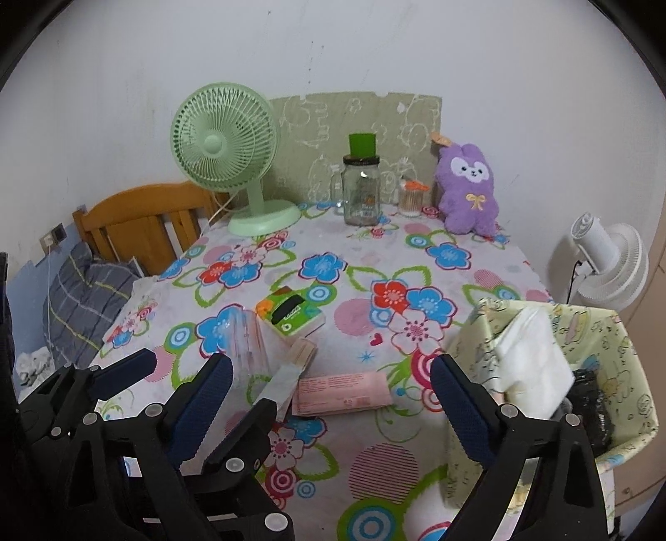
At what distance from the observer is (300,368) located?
0.240m

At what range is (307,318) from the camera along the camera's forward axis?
0.287m

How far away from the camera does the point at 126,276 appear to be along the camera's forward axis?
0.738m

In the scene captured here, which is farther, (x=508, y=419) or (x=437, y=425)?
(x=437, y=425)

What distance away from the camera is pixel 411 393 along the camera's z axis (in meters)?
0.228

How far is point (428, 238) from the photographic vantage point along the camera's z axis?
46.0cm

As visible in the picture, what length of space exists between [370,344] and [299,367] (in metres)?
0.086

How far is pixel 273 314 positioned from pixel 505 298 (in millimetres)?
326

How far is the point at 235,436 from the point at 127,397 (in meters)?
0.268

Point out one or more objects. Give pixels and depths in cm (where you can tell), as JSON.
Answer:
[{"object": "basket", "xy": [622, 334]}, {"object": "pink packet", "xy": [345, 391], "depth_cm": 22.6}]

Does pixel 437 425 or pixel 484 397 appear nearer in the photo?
pixel 484 397

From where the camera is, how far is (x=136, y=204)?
67.2 centimetres

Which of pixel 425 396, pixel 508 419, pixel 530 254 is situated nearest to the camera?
pixel 508 419

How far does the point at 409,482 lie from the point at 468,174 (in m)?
0.527

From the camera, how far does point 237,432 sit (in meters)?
0.086

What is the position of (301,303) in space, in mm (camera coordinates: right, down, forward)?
(-36, 22, 305)

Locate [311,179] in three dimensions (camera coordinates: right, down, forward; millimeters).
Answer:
(-49, -268, 608)

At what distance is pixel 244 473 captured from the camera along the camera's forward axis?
2.57 inches
